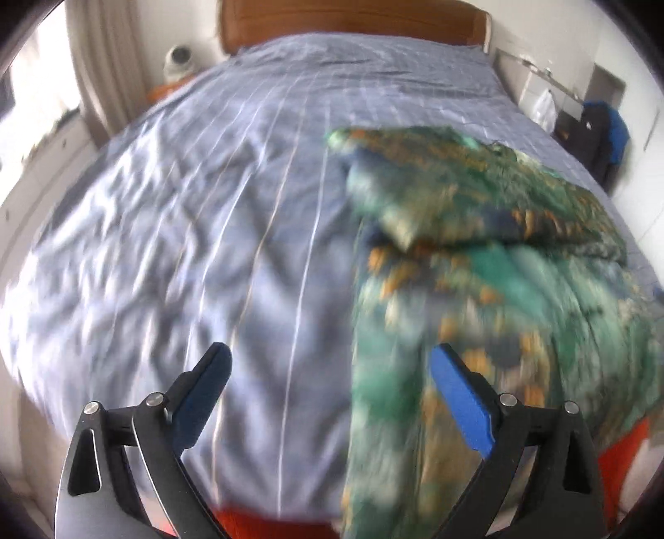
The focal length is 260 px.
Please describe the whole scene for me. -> A large bed with a wooden headboard fills most of the view, covered by a bluish-grey striped sheet with a green and gold patterned cloth laid on its right side. There is a curtain by a bright window on the left and some dark and blue items near the wall on the right. Two dark gripper fingers reach in from the bottom of the view.
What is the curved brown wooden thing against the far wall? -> It is the headboard of the bed.
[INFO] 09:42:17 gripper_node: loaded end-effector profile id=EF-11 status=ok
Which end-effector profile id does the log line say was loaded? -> EF-11
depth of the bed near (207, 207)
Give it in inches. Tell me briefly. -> Close to 10.8 inches.
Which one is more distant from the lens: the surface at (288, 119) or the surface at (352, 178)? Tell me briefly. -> the surface at (288, 119)
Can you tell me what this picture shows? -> It shows a bedroom seen from a gripper-mounted camera, with green patterned fabric lying on a bed covered in a bluish-grey striped sheet.
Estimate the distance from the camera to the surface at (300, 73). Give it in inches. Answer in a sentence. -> Its depth is about 25.0 inches.
